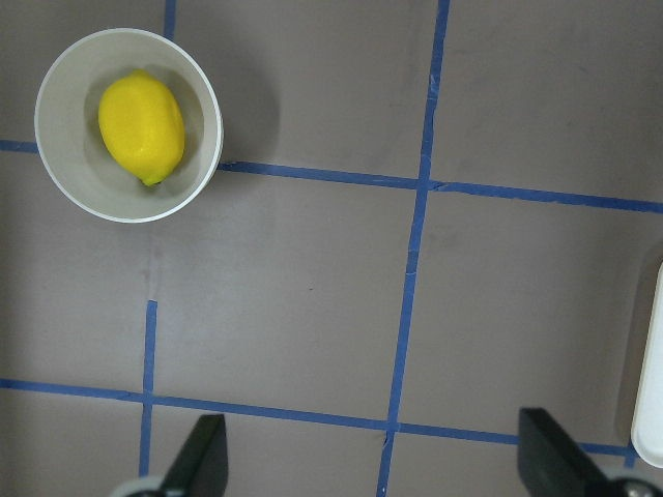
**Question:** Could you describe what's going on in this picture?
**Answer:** A camera looks down on a plain greyish-brown surface marked out with a grid of tape lines. A round white container with a fruit inside sits in the upper left, and part of another white object shows at the right edge. Two dark gripper fingers poke in along the bottom.

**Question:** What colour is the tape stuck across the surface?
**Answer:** The tape is blue.

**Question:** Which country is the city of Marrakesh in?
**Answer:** Morocco

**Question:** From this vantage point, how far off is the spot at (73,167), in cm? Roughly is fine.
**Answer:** 41

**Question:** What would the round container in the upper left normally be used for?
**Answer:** A round, open container like that is normally used for holding food or other small items.

